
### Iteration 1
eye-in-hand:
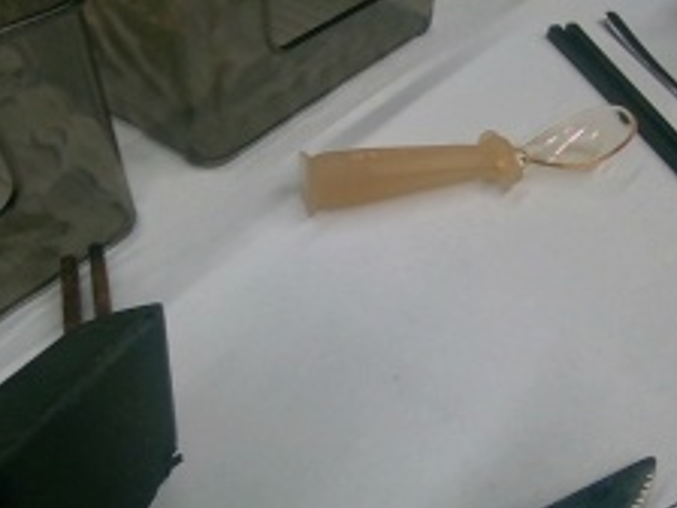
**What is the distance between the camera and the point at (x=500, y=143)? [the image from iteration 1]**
23.9 centimetres


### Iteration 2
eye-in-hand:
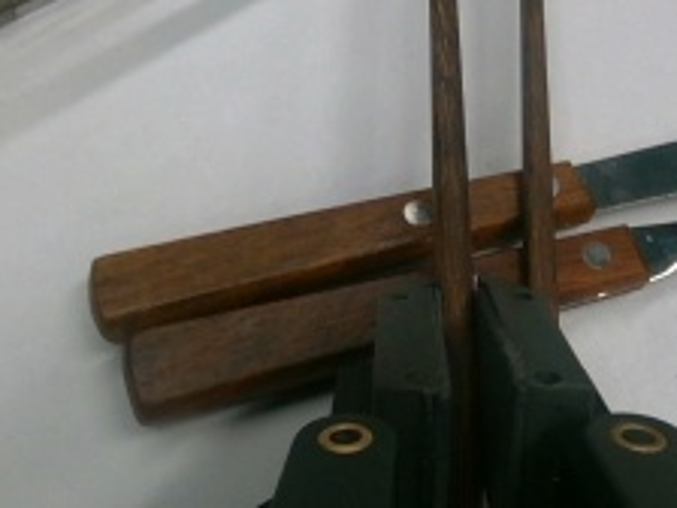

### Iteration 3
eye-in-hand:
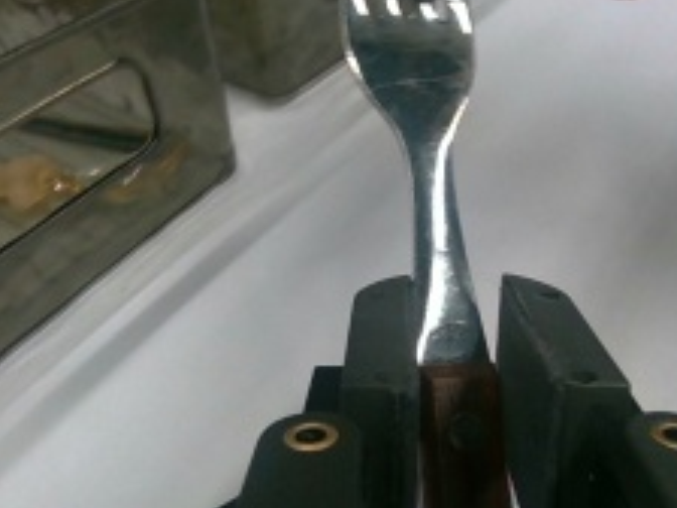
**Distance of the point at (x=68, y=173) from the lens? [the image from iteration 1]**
19.0 centimetres

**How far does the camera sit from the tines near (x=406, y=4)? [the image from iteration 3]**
11.4 centimetres

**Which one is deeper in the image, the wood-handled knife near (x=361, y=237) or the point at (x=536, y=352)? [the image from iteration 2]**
The wood-handled knife near (x=361, y=237)

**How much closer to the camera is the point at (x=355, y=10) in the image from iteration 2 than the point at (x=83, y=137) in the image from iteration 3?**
9.0 centimetres

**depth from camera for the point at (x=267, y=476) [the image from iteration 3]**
6.3 centimetres

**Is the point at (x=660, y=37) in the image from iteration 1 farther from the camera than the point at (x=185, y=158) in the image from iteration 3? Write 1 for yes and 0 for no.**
1

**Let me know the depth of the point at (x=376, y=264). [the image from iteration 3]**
21.9 centimetres

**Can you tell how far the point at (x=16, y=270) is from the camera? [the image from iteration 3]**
18.8 centimetres

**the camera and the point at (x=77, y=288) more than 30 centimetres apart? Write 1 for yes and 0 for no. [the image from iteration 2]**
0

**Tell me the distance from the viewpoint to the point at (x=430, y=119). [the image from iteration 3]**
11.8 centimetres

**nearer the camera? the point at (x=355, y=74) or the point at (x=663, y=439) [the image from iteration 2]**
The point at (x=663, y=439)

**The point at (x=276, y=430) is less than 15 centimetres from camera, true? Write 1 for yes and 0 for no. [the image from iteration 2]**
1

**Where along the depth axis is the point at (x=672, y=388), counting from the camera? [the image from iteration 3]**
18.1 centimetres

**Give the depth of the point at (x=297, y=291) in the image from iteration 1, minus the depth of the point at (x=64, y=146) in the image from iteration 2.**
5.7 centimetres

